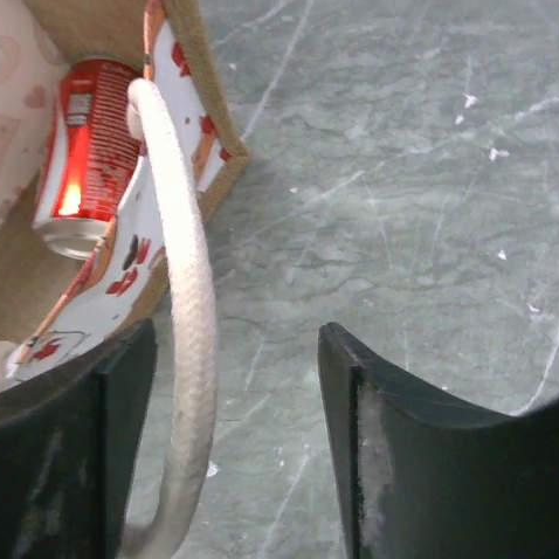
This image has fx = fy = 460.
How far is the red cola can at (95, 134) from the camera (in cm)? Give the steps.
Actual size ≈ 12.1 cm
Edges: (71, 256), (111, 59)
Size in pixels = √((111 − 71)² + (256 − 59)²) = 201 px
Depth = focal length × actual size ÷ size in pixels = 460 × 12.1 ÷ 201 = 27.7 cm
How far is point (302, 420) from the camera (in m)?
0.27
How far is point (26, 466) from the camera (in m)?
0.07
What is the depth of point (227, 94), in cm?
32.6
